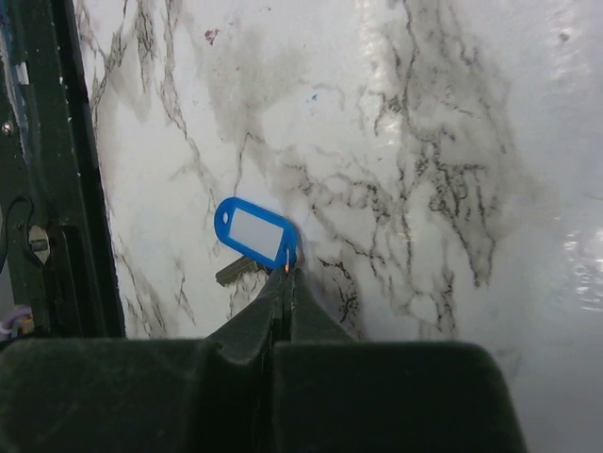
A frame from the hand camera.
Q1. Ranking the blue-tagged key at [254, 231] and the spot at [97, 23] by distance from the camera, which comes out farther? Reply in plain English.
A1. When the blue-tagged key at [254, 231] and the spot at [97, 23] are compared by camera distance, the farther is the spot at [97, 23].

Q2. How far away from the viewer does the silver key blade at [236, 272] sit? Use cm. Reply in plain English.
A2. The silver key blade at [236, 272] has a depth from the camera of 17.5cm.

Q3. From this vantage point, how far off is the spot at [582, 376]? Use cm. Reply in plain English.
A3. The spot at [582, 376] appears at a camera distance of 10.7cm.

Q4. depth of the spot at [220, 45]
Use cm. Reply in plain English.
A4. The spot at [220, 45] lies at roughly 16.7cm from the camera.

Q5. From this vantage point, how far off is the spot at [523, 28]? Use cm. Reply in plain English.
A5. From the viewpoint of this photo, the spot at [523, 28] is 10.6cm away.

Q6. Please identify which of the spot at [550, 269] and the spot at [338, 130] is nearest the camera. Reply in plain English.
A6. Of the spot at [550, 269] and the spot at [338, 130], the lower depth value goes to the spot at [550, 269].

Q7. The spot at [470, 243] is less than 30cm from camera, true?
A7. yes

